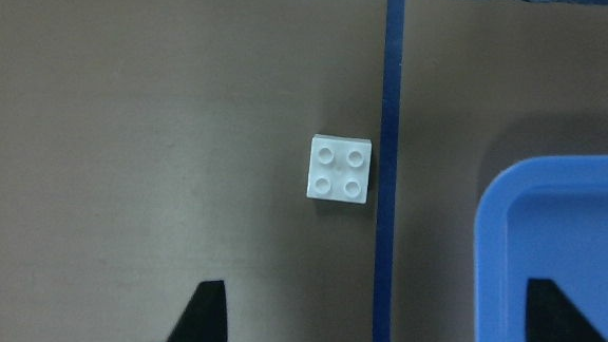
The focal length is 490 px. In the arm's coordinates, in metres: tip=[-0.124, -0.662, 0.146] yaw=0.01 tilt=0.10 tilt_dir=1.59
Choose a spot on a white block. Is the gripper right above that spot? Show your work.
White block: pixel (339, 159)
Spot straight below the gripper: (364, 205)
Offset right in the picture ≈ -0.014 m
Offset up in the picture ≈ 0.028 m
Picture right, in the arm's axes = (cos(yaw), sin(yaw)) = (cos(0.01), sin(0.01)) = (1.000, 0.010)
Picture up, in the arm's axes = (-sin(yaw), cos(yaw)) = (-0.010, 1.000)
Move = offset right × picture right + offset up × picture up = -0.014 × (1.000, 0.010) + 0.028 × (-0.010, 1.000) = (-0.014, 0.028) m
Goal = tip + move = (-0.124, -0.662) + (-0.014, 0.028) = (-0.138, -0.634) m
Distance to move = √((-0.014)² + 0.028²) = 0.031 m
Lined up (within 0.02 m)? 0.031 ≥ 0.02, so no
